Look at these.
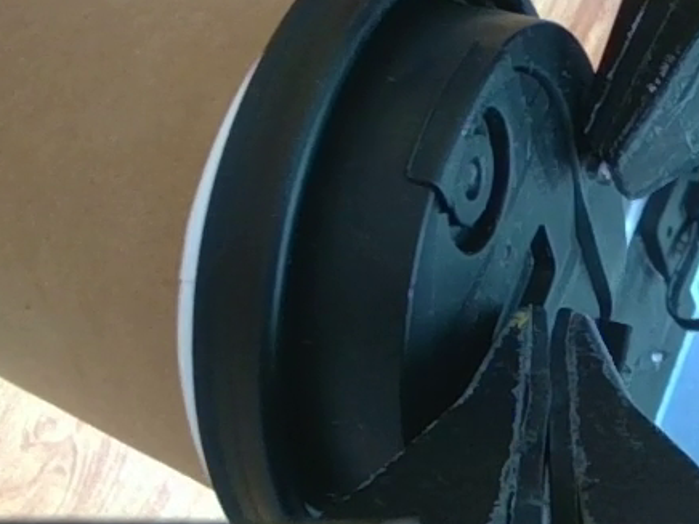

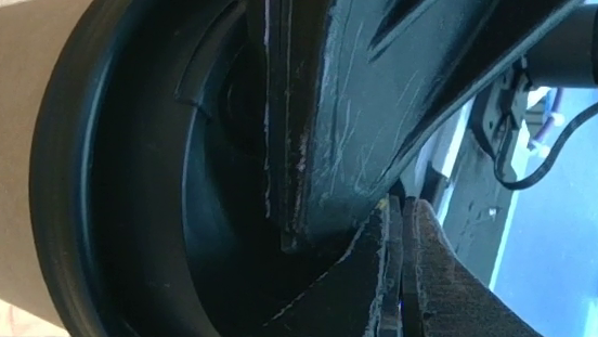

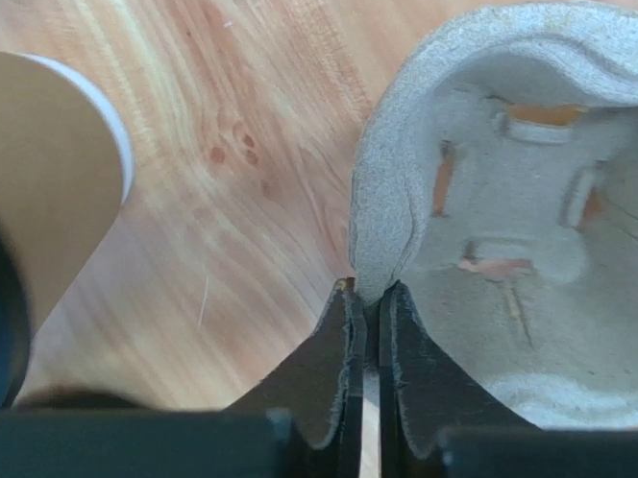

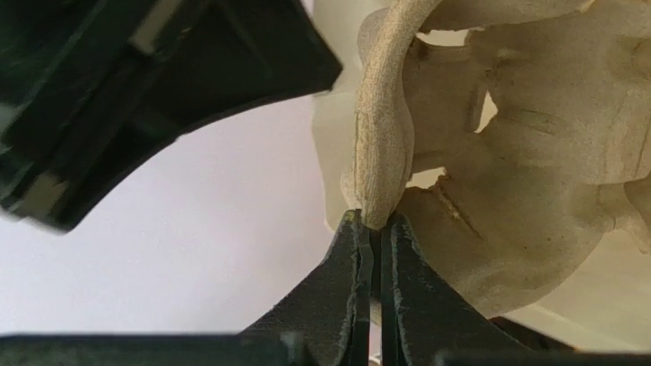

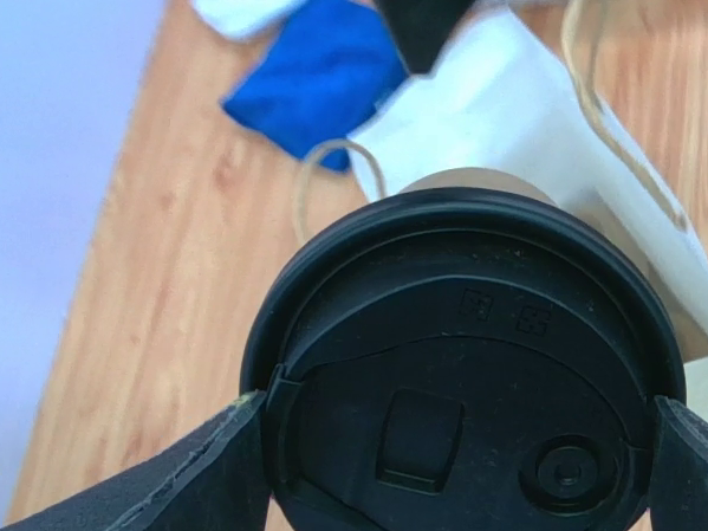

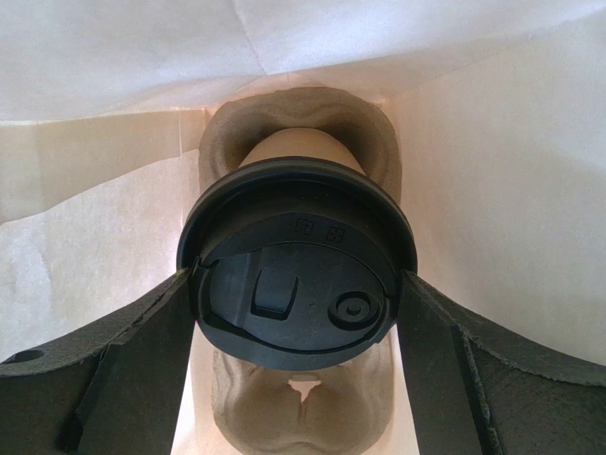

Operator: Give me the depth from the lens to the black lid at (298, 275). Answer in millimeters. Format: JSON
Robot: {"answer_mm": 135}
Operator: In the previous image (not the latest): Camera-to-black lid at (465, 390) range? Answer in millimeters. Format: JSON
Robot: {"answer_mm": 134}
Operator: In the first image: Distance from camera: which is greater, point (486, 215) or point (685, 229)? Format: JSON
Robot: {"answer": "point (685, 229)"}
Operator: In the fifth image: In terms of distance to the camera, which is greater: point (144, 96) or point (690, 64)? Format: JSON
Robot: {"answer": "point (144, 96)"}
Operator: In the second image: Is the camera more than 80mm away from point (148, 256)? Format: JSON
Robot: {"answer": true}
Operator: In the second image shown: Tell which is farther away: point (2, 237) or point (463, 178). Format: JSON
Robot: {"answer": "point (463, 178)"}
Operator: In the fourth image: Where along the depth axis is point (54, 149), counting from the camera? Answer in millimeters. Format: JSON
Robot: {"answer_mm": 146}
